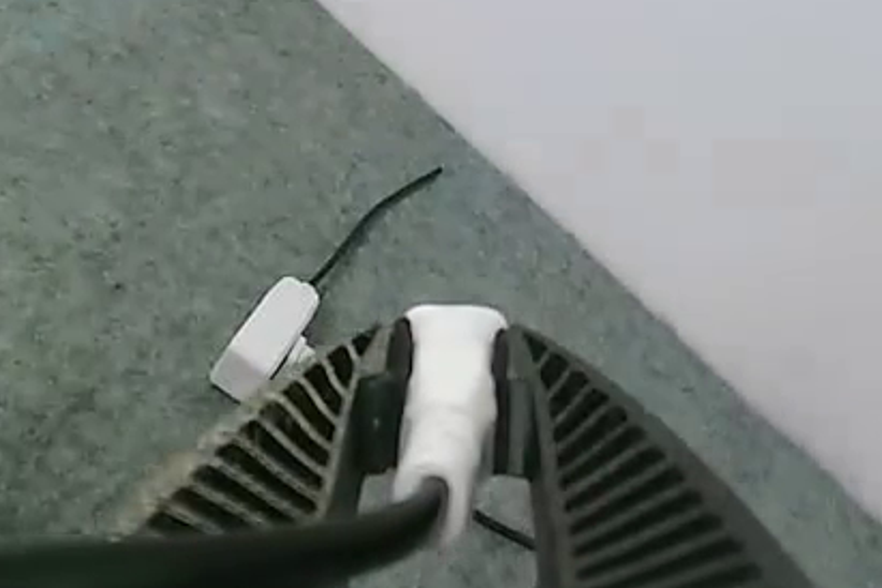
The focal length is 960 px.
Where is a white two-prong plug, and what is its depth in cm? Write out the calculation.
Pixel: (449, 400)
Edges: (403, 420), (495, 427)
Size in the image = sqrt((495 - 403)^2 + (427 - 420)^2) = 92 px
Real size: about 1.1 cm
Depth = focal length * real size / size in the image = 960 * 1.1 / 92 = 11.5 cm
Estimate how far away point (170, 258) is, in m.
0.421
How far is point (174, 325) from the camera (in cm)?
40.2
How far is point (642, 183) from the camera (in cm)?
52.3
